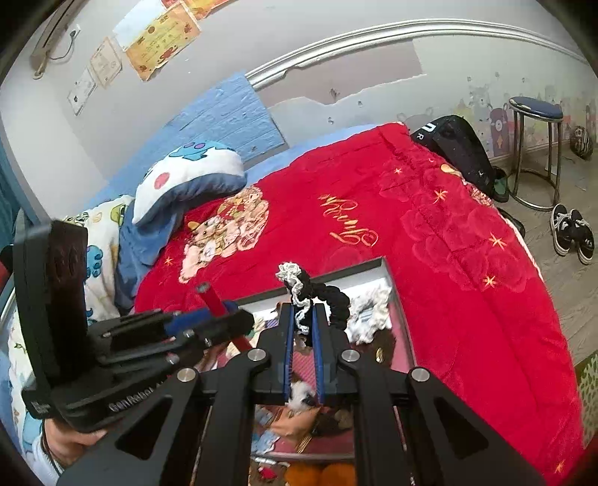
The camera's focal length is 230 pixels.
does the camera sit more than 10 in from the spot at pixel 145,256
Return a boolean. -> True
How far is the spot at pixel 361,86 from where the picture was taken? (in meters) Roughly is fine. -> 0.74 m
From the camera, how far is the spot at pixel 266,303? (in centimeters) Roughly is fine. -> 32 cm
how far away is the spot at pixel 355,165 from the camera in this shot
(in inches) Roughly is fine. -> 20 in
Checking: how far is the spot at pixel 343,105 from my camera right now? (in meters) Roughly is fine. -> 0.81 m
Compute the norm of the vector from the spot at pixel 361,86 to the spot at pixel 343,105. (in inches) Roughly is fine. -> 5 in
